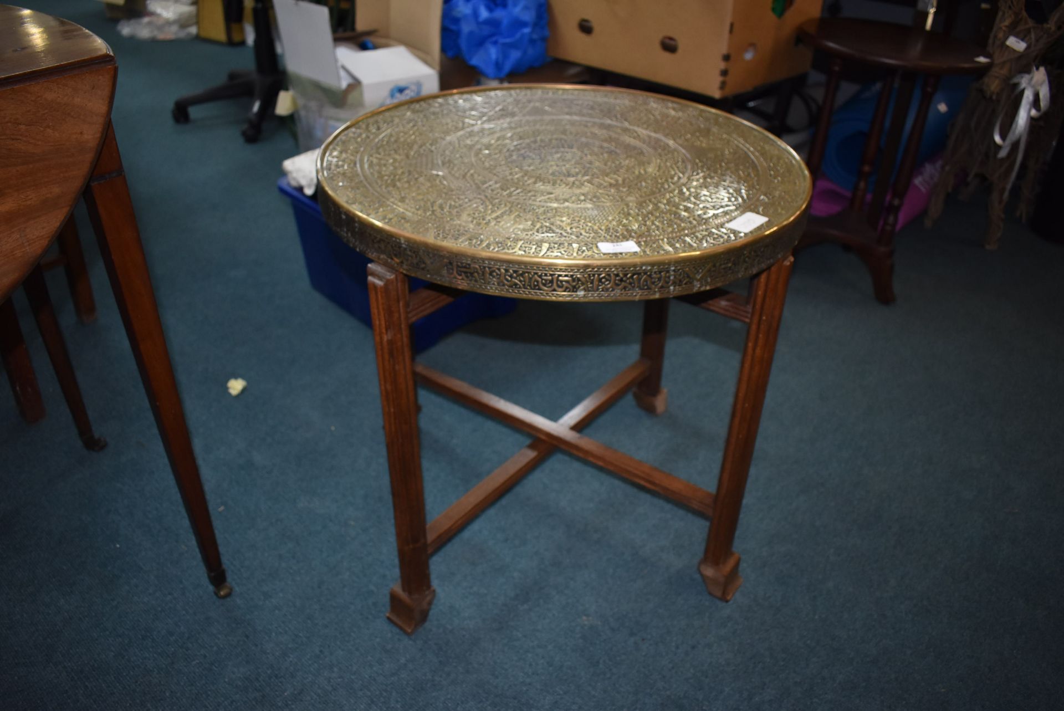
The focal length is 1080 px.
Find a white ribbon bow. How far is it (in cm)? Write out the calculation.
Location: (1023, 115)
Opposite edges: (1006, 194), (1039, 67)
Size in pixels = sqrt((1039 - 1006)^2 + (194 - 67)^2) = 131 px
True size: about 25.1 cm
Depth = focal length * true size / size in pixels = 1080 * 25.1 / 131 = 206.9 cm
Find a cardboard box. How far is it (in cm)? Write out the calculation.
Location: (389, 75)
Opposite edges: (341, 65), (439, 82)
Size in pixels = sqrt((439 - 341)^2 + (82 - 65)^2) = 99 px
True size: about 19.3 cm
Depth = focal length * true size / size in pixels = 1080 * 19.3 / 99 = 210.5 cm
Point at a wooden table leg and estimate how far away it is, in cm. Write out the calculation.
Location: (149, 341)
Opposite edges: (107, 130), (219, 596)
Size in pixels = sqrt((219 - 107)^2 + (596 - 130)^2) = 479 px
True size: about 56.6 cm
Depth = focal length * true size / size in pixels = 1080 * 56.6 / 479 = 127.6 cm
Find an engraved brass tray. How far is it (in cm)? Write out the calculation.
Location: (561, 192)
Opposite edges: (318, 179), (808, 200)
Size in pixels = sqrt((808 - 318)^2 + (200 - 179)^2) = 490 px
True size: about 58.0 cm
Depth = focal length * true size / size in pixels = 1080 * 58.0 / 490 = 127.8 cm
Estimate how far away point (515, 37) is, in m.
2.102
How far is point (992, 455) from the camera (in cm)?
177.2
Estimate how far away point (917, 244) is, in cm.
242.2
